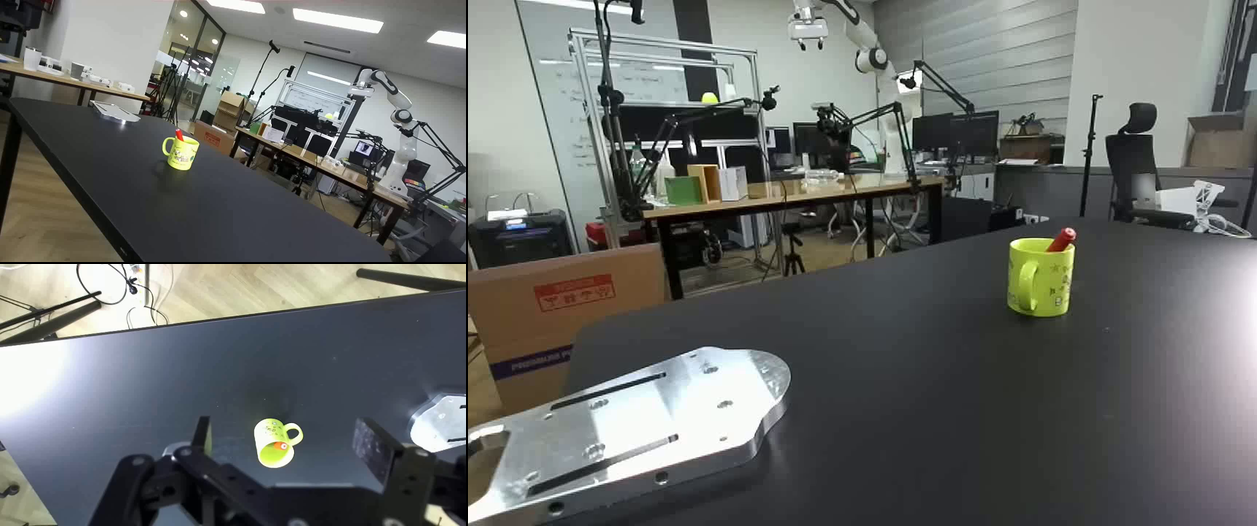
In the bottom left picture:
> Would the mug at (268, 433) go between two walls 20 cm apart?
A. Yes B. No
A
> Estimate the camera's range to the mug at (268, 433).
A. 31.6 cm B. 15.2 cm C. 65.4 cm D. 135.4 cm
C
